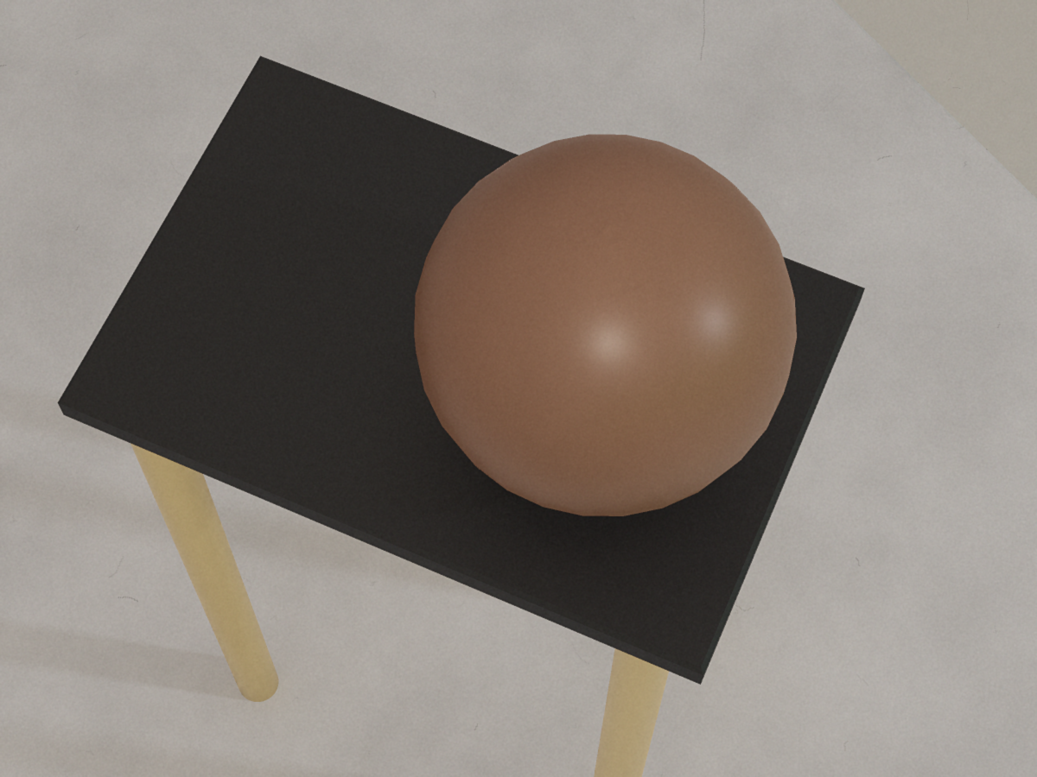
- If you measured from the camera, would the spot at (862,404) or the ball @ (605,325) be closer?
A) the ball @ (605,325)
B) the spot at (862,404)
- A)
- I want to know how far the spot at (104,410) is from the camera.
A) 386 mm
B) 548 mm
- A)
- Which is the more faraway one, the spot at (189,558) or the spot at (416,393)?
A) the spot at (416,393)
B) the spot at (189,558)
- B)
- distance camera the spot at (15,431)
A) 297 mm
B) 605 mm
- B)
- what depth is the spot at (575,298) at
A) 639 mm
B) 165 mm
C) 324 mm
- C)
